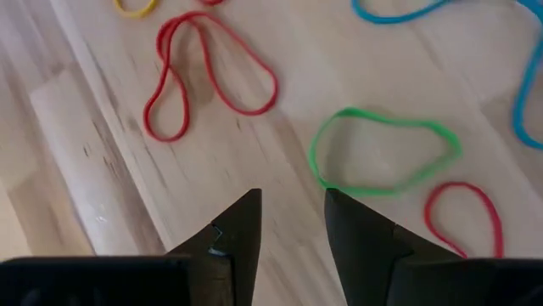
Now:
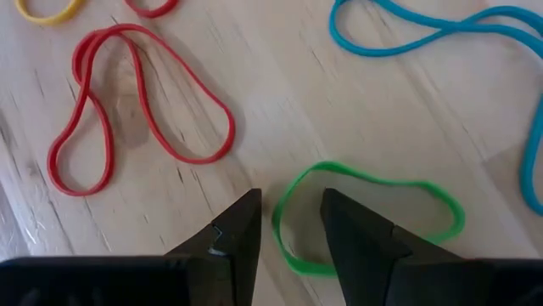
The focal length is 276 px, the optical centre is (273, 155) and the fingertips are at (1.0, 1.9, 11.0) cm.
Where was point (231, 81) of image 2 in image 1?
[274, 50]
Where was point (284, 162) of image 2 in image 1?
[316, 111]
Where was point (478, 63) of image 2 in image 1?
[478, 23]
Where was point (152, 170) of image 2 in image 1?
[218, 120]
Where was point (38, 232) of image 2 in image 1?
[139, 169]
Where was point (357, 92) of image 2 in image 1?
[374, 52]
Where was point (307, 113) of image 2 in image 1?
[334, 72]
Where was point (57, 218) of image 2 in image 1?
[151, 159]
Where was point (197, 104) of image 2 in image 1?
[249, 70]
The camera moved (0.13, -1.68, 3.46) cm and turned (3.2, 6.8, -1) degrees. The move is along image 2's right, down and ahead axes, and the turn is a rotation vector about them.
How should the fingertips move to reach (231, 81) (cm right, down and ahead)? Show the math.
Match in image 1: (274, 50)
Lens distortion: small
With the camera's turn undone = (274, 50) rotated by (-3.2, -6.8, 1) degrees = (243, 66)
Parallax in y = 66 - 81 = -15 px
Pixels from centre = 66 - 155 = -89 px
Depth = (focal length * move down - pixels from centre * move ahead) / parallax = (276 * (-1.68) - (-89) * 3.46) / (-15) = (-463.68 - (-307.94)) / (-15) = -155.74 / (-15) = 10.4 cm
Right of the camera = (x - centre x) * depth / focal length = (231 - 273) * 10.4 / 276 = -1.6 cm
Down from the camera = (y - centre y) * depth / focal length = (81 - 155) * 10.4 / 276 = -2.8 cm
From the fingertips = (right, down, depth) - fingertips = (-1.6, -2.8, 10.4) - (1.0, 1.9, 11.0) = (-2.6, -4.7, -0.6) cm
Between the fingers? no
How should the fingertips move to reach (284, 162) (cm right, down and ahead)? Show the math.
Match in image 1: (316, 111)
Lens distortion: small
With the camera's turn undone = (316, 111) rotated by (-3.2, -6.8, 1) degrees = (283, 128)
Parallax in y = 128 - 162 = -34 px
Pixels from centre = 128 - 155 = -27 px
Depth = (focal length * move down - pixels from centre * move ahead) / parallax = (276 * (-1.68) - (-27) * 3.46) / (-34) = (-463.68 - (-93.42)) / (-34) = -370.26 / (-34) = 10.9 cm
Right of the camera = (x - centre x) * depth / focal length = (284 - 273) * 10.9 / 276 = 0.4 cm
Down from the camera = (y - centre y) * depth / focal length = (162 - 155) * 10.9 / 276 = 0.3 cm
From the fingertips = (right, down, depth) - fingertips = (0.4, 0.3, 10.9) - (1.0, 1.9, 11.0) = (-0.6, -1.6, -0.1) cm
Between the fingers? maybe
